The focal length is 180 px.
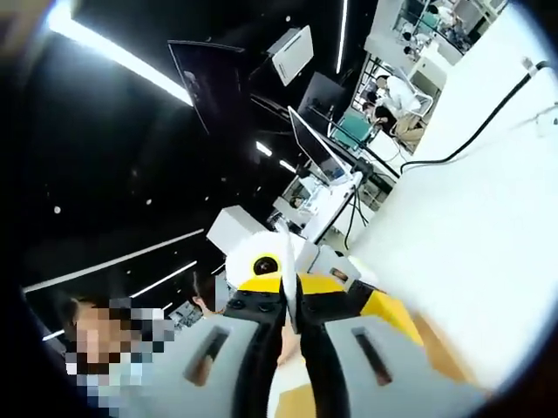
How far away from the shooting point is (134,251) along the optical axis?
2722 millimetres

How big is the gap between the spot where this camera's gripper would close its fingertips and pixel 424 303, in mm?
196

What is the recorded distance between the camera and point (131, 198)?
215.8cm

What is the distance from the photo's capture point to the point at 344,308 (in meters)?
0.069

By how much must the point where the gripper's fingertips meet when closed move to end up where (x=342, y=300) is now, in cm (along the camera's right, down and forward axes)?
(1.5, -0.4, -5.3)

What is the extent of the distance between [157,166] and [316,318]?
10.113 ft

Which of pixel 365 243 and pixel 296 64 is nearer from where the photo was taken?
pixel 365 243

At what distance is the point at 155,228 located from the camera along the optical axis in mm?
3134

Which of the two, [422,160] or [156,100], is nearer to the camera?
[422,160]

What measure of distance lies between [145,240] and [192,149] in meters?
2.252

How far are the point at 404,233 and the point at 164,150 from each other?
2.944 meters

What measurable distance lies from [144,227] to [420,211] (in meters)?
3.997

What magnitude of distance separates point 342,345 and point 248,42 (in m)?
2.992

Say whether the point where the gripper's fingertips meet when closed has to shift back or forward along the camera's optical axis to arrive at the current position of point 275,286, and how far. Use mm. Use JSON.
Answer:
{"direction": "back", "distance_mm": 36}

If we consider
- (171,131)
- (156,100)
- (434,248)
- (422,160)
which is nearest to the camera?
(434,248)

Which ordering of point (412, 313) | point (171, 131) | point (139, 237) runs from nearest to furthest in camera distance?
1. point (412, 313)
2. point (171, 131)
3. point (139, 237)

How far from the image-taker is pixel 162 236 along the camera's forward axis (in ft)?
11.422

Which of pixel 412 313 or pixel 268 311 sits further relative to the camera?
pixel 412 313

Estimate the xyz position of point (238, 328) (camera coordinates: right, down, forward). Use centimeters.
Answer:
(-1.8, 5.1, 5.5)

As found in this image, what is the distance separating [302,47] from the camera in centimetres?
255.3

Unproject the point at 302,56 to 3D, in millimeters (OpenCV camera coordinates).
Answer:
(289, -2627, 2795)

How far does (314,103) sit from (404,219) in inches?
65.53

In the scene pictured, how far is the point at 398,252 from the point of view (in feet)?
1.017

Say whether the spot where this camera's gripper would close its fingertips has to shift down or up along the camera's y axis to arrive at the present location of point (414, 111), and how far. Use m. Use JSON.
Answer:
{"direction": "up", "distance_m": 1.031}

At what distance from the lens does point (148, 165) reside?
2165 mm

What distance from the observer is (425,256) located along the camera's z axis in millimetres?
227

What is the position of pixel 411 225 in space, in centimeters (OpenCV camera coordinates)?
(26.8, 6.7, 32.7)
